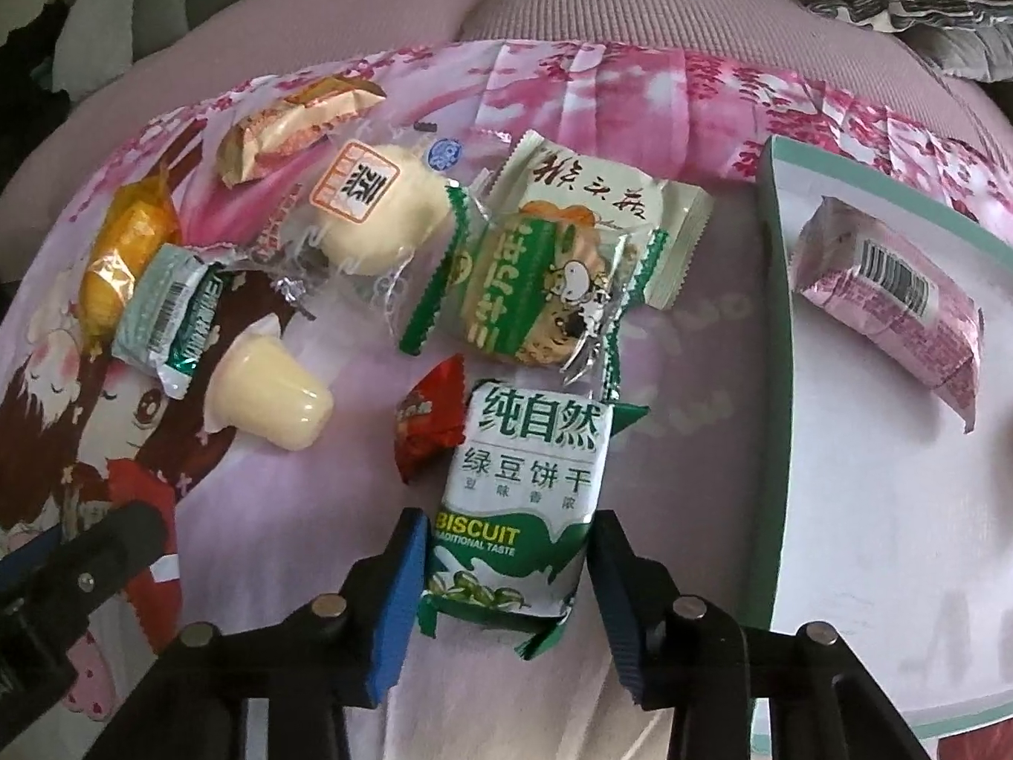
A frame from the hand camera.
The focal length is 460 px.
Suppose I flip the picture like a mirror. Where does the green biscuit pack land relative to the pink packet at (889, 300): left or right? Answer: Right
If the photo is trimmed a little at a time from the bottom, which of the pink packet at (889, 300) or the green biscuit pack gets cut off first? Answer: The green biscuit pack
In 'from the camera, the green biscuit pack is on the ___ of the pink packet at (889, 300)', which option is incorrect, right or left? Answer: Right
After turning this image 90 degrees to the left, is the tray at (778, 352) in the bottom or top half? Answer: Top
